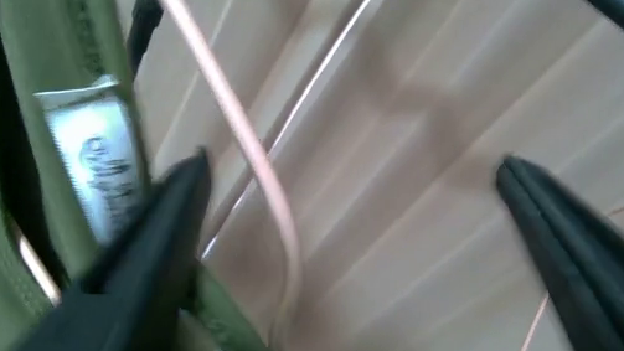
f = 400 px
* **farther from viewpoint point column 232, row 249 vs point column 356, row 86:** Point column 232, row 249.
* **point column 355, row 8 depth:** 535 mm.
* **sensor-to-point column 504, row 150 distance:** 521 mm.
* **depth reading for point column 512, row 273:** 590 mm.
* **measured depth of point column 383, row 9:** 517 mm.
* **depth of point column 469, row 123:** 528 mm.
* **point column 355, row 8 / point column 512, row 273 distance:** 448 mm.
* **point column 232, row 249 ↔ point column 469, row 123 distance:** 557 mm.
